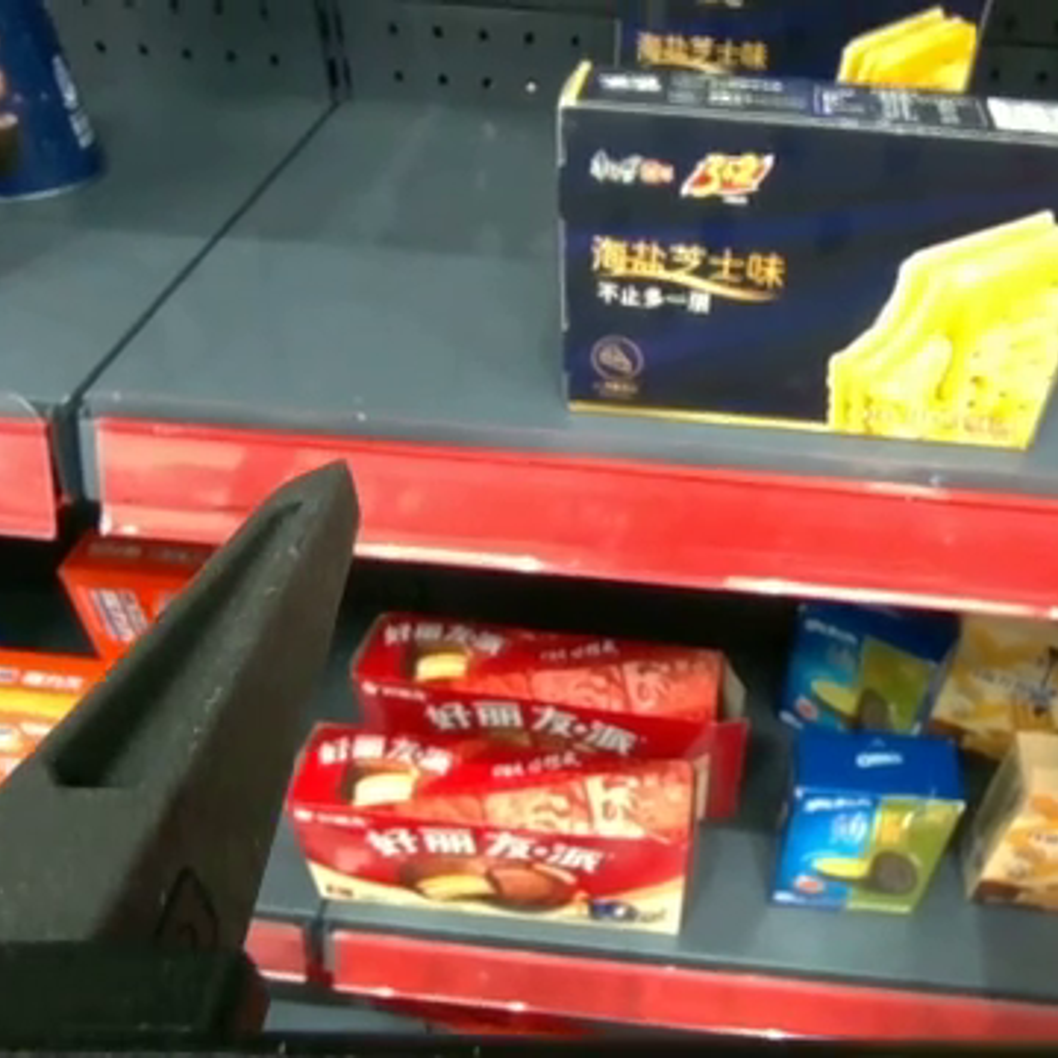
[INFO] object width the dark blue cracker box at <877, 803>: 8.3 cm.
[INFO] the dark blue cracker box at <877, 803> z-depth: 47.4 cm.
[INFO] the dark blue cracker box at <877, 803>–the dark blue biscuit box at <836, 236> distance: 31.5 cm.
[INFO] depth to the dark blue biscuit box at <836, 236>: 24.7 cm.
